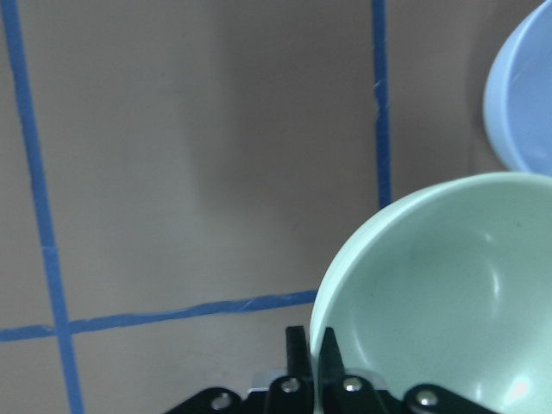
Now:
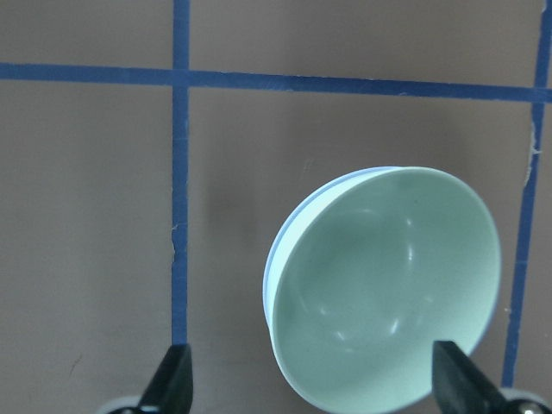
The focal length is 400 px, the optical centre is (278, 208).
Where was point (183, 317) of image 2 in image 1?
[387, 171]
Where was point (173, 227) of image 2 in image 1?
[373, 85]
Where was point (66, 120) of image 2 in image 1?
out of view
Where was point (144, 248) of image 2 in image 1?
[349, 108]
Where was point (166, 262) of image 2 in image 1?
[369, 120]
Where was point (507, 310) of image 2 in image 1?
out of view
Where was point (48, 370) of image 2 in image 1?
[273, 234]
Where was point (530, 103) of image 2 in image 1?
out of view
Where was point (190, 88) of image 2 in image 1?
out of view
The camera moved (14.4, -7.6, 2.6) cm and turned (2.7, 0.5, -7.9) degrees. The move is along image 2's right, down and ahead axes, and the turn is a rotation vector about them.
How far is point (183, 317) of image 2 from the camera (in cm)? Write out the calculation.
Match in image 1: (387, 171)
Lens distortion: small
Corrected for the turn = (387, 171) rotated by (-2.7, -0.5, 7.9) degrees = (386, 205)
Disparity in x = 386 - 183 = 203 px
Pixels from centre = 386 - 278 = 108 px
Depth = (focal length * move right - pixels from centre * move ahead) / disparity = (400 * 14.4 - 108 * 2.6) / 203 = (5760 - 280.8) / 203 = 5479.2 / 203 = 27.0 cm
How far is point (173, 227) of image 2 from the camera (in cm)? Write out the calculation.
Match in image 1: (373, 85)
Lens distortion: small
Corrected for the turn = (373, 85) rotated by (-2.7, -0.5, 7.9) degrees = (383, 119)
Disparity in x = 383 - 173 = 210 px
Pixels from centre = 383 - 278 = 105 px
Depth = (focal length * move right - pixels from centre * move ahead) / disparity = (400 * 14.4 - 105 * 2.6) / 210 = (5760 - 273) / 210 = 5487 / 210 = 26.1 cm
